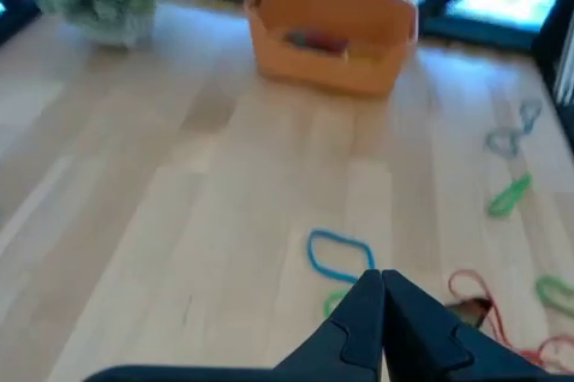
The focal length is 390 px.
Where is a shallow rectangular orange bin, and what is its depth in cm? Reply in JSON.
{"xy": [370, 25], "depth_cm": 54.5}
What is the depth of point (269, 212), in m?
0.367
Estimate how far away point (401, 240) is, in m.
0.369
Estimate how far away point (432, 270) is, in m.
0.353
